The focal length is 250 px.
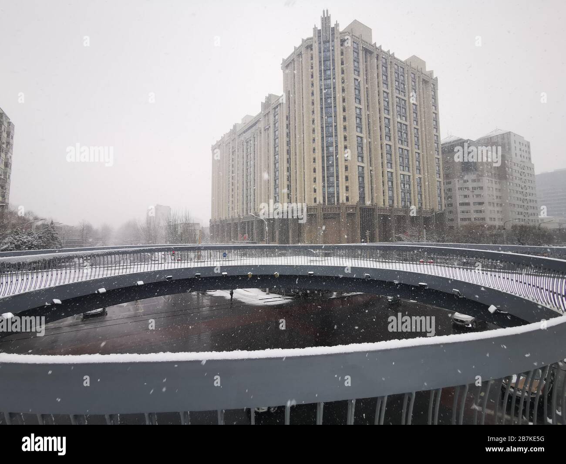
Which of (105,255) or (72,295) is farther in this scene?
(105,255)

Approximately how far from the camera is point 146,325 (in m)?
23.9

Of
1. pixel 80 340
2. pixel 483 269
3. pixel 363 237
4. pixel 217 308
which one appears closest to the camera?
pixel 483 269

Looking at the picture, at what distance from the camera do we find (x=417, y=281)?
1221 centimetres

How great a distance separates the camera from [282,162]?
6144cm

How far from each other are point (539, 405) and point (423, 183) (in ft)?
222

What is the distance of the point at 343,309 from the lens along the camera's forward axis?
2853cm

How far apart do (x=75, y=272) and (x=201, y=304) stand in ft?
70.0

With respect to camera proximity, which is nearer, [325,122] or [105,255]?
[105,255]

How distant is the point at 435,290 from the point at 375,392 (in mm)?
11863

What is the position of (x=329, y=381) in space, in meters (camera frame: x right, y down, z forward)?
(0.40, 1.28, 2.18)

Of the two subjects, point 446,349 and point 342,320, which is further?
point 342,320

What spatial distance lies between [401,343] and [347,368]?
57 centimetres

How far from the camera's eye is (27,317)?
9594 mm

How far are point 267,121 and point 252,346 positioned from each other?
62752mm

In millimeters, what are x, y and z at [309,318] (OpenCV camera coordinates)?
(2664, 8763, 25750)

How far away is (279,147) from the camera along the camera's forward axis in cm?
6247

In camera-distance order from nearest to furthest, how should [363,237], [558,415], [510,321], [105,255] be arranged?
1. [558,415]
2. [510,321]
3. [105,255]
4. [363,237]

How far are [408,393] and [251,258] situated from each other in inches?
575

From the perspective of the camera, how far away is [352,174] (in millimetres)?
50688

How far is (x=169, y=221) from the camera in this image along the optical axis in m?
51.9

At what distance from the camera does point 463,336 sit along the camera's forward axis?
2516mm

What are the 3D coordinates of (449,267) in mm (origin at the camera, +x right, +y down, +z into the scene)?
(7956, 1710, 12195)
